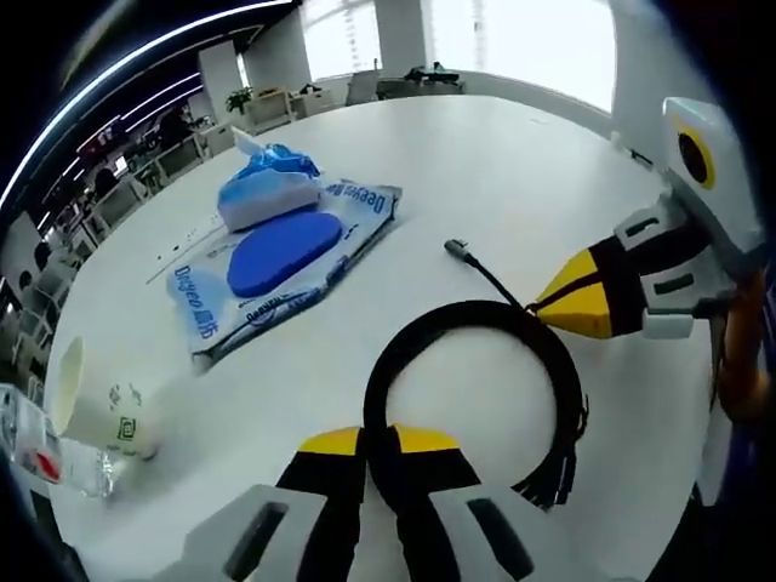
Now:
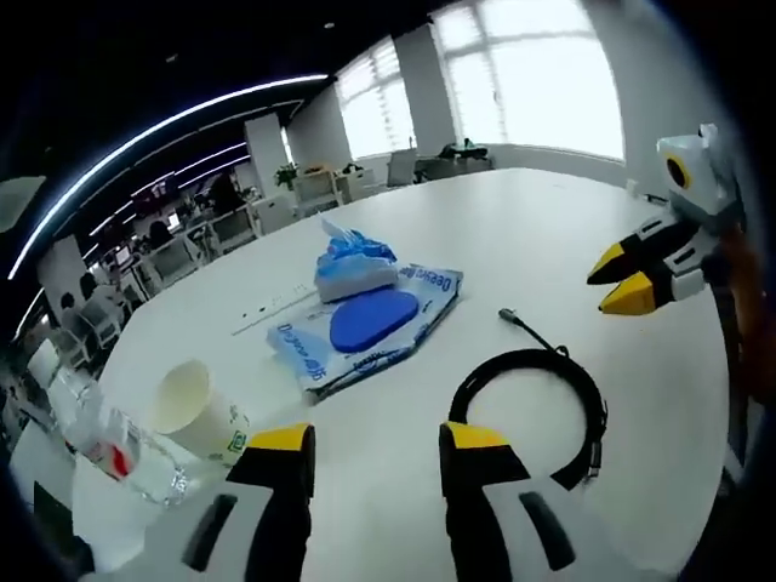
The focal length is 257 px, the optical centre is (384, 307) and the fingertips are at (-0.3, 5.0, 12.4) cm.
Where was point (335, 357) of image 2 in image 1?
[230, 305]
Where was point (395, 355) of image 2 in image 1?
[299, 301]
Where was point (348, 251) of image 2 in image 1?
[258, 167]
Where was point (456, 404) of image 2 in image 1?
[378, 373]
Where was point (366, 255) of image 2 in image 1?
[279, 169]
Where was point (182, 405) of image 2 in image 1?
[68, 396]
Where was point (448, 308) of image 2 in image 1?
[378, 235]
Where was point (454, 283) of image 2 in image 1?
[389, 202]
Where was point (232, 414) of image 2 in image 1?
[112, 398]
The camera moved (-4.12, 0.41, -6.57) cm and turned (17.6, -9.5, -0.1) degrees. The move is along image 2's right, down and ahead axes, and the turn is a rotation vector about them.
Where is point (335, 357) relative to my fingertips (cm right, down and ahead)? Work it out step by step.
Same point in image 1: (230, 305)
Lens distortion: too large to triangulate
Depth by eye ≈ 25.3 cm
Right of the camera = (x - centre x) · depth / focal length = (335 - 384) · 25.3 / 257 = -4.8 cm
Down from the camera = (y - centre y) · depth / focal length = (357 - 307) · 25.3 / 257 = 4.9 cm
Offset = (right, down, depth) - fingertips = (-4.8, 4.9, 25.3) - (-0.3, 5.0, 12.4) = (-4.5, -0.1, 12.9) cm
Is that point where the fingertips would close? no
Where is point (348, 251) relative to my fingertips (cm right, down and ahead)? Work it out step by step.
Same point in image 1: (258, 167)
Lens distortion: too large to triangulate
Depth by eye ≈ 32.1 cm
Right of the camera ≈ -4.5 cm
Down from the camera ≈ -7.2 cm
Offset = (right, down, depth) - fingertips = (-4.5, -7.2, 32.1) - (-0.3, 5.0, 12.4) = (-4.2, -12.2, 19.7) cm
Is that point where the fingertips would close? no
